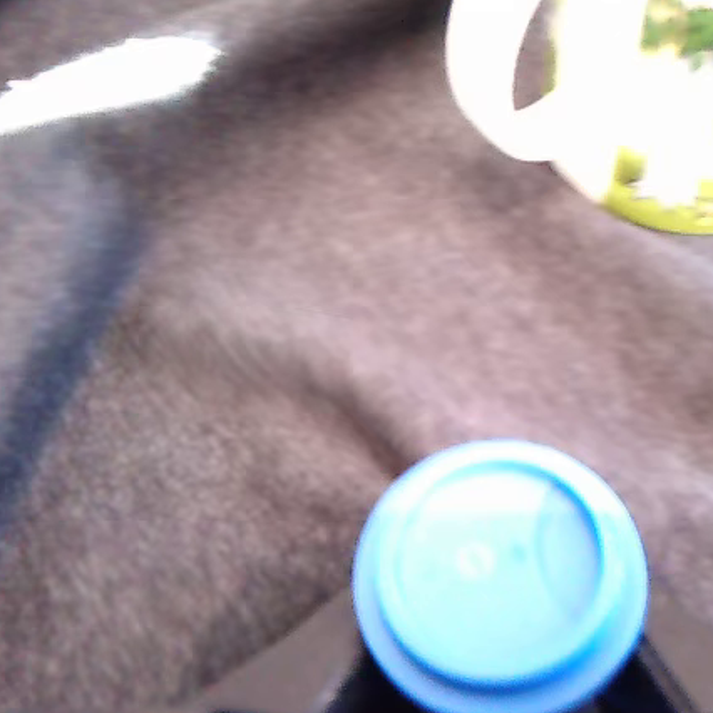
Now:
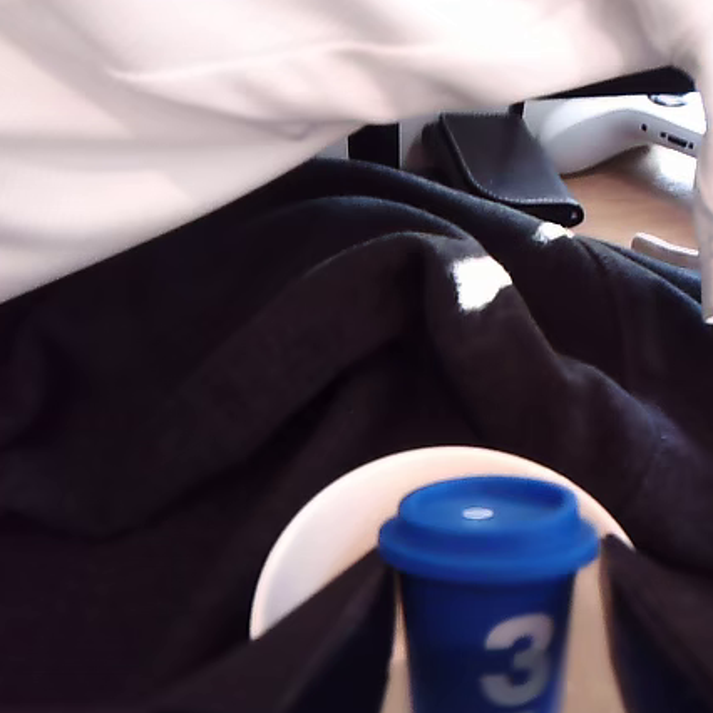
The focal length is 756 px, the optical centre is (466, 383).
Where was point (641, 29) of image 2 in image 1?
out of view
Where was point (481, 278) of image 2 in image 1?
out of view
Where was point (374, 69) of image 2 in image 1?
out of view
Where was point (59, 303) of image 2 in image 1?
out of view
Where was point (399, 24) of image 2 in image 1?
out of view
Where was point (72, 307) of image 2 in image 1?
out of view
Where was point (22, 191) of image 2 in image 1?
out of view
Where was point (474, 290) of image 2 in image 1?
out of view
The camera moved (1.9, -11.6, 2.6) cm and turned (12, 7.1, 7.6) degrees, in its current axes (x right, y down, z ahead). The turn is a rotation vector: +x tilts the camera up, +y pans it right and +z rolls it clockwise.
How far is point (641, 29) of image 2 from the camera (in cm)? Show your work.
In image 1: out of view, so can't triangulate
Estimated depth ≈ 21.7 cm
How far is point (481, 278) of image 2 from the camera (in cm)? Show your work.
In image 1: out of view, so can't triangulate
Estimated depth ≈ 26.1 cm
